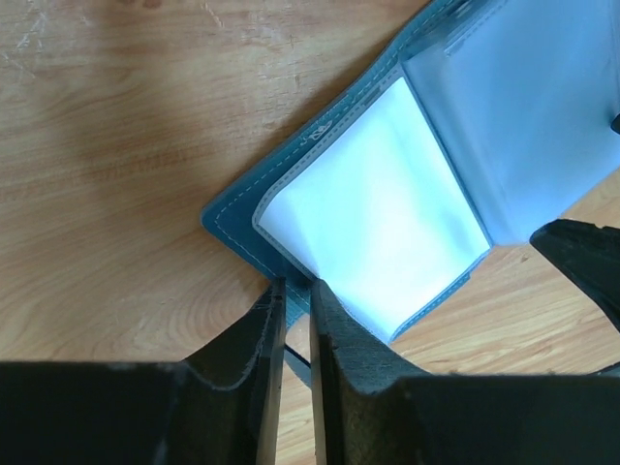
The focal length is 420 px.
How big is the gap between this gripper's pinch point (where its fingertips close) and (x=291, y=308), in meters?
0.013

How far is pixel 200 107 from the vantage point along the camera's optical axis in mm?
110

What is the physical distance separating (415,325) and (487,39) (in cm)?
12.8

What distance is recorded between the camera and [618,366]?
321 millimetres

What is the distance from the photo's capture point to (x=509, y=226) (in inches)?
6.18

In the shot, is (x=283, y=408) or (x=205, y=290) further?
(x=283, y=408)

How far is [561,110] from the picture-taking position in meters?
0.140

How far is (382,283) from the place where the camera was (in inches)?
6.06

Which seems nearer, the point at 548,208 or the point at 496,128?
the point at 496,128

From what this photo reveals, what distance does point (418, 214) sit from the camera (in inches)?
5.76

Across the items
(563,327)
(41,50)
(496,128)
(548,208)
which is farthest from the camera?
(563,327)

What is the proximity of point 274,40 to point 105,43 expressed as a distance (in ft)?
0.134

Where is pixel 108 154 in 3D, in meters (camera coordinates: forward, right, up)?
(0.108, -0.053, 0.020)

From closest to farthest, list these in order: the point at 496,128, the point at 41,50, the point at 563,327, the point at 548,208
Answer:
the point at 41,50
the point at 496,128
the point at 548,208
the point at 563,327

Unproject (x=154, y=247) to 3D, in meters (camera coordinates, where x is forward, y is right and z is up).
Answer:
(0.127, -0.048, -0.005)

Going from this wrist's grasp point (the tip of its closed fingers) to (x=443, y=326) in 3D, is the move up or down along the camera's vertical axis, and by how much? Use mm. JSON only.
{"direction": "down", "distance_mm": 28}

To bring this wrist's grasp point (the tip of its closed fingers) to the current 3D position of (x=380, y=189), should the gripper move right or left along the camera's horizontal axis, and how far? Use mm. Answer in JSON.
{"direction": "right", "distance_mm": 27}

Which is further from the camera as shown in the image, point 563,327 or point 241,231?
point 563,327

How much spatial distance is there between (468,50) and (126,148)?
0.096 m

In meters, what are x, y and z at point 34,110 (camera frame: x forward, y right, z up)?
(0.097, -0.065, 0.029)

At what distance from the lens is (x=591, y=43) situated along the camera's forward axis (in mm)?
132

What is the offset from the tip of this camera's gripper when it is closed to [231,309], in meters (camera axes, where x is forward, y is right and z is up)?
(0.002, -0.024, -0.009)

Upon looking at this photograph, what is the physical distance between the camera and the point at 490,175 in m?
0.141

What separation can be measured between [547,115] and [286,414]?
0.540 feet

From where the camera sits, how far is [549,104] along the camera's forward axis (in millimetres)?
137

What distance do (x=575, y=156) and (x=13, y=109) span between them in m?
0.176

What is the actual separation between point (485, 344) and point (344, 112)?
170mm
